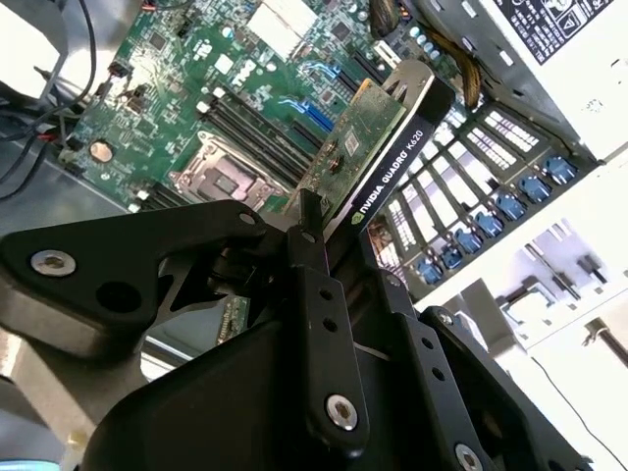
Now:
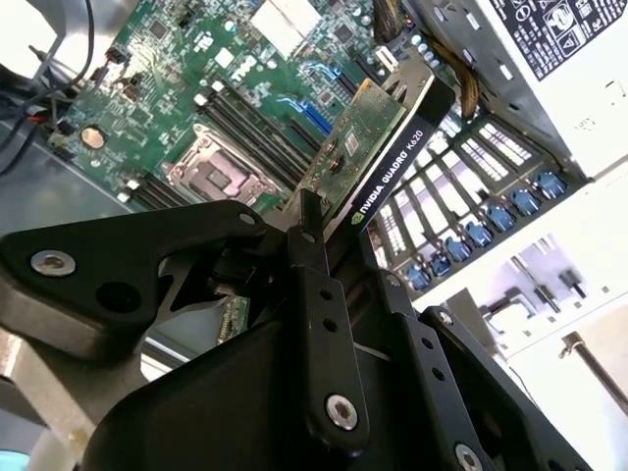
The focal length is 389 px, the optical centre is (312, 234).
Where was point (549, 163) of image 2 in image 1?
[557, 148]
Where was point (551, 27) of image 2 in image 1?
[550, 9]
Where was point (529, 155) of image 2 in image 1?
[536, 141]
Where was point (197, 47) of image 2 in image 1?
[197, 55]
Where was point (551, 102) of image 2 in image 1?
[555, 85]
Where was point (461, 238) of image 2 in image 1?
[471, 230]
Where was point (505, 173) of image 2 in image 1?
[513, 160]
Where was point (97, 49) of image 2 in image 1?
[100, 64]
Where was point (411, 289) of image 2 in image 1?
[423, 284]
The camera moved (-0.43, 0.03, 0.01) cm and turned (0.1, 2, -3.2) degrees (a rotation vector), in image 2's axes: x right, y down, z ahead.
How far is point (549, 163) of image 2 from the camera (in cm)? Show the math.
Match in image 1: (557, 148)
Lens distortion: small
Without the rotation = (557, 148) rotated by (-0.1, -2, 3.2) degrees = (543, 164)
Shift in x = 543 - 549 = -6 px, too small to triangulate
Estimated depth ≈ 28.4 cm
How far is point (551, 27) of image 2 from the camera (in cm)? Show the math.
Match in image 1: (550, 9)
Lens distortion: small
Without the rotation = (550, 9) rotated by (-0.1, -2, 3.2) degrees = (543, 28)
Shift in x = 543 - 551 = -8 px, too small to triangulate
Estimated depth ≈ 20.4 cm
